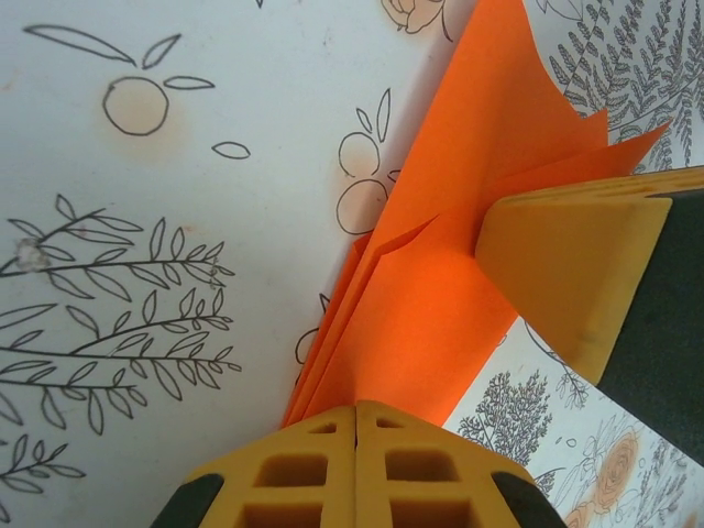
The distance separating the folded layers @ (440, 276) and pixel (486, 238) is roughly 1.4 centimetres.
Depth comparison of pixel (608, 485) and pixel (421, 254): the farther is pixel (608, 485).
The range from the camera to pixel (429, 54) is 8.9 centimetres.
